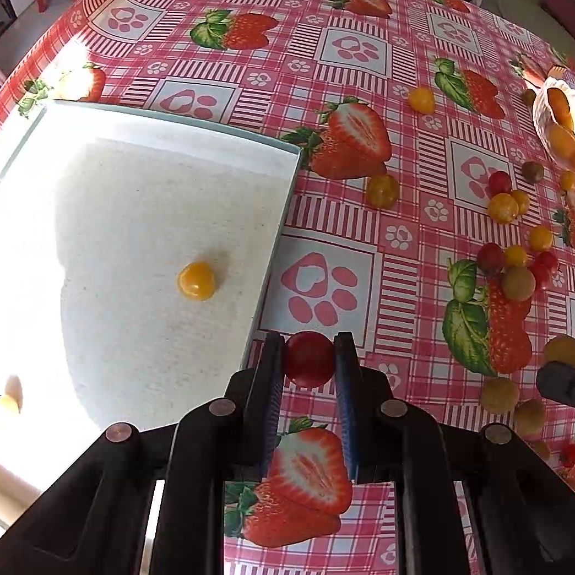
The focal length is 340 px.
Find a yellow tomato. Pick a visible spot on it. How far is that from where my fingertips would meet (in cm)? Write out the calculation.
Where the fingertips would meet: at (308, 343), depth ≈ 13.1 cm
Yellow tomato: at (381, 191), depth ≈ 21.9 cm
Forward = object depth − fingertip depth = 21.9 − 13.1 = 8.8 cm
Right of the fingertips ≈ 4.8 cm
Down from the fingertips ≈ -7.7 cm
Straight-line distance = √(forward² + right² + down²) = √(8.8² + 4.8² + (-7.7)²) = 12.6 cm
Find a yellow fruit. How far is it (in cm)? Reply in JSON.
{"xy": [197, 278], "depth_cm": 17.8}
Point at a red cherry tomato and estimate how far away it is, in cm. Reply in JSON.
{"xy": [307, 360], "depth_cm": 11.4}
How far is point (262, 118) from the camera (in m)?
0.25
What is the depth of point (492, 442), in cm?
6.1
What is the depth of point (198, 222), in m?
0.21
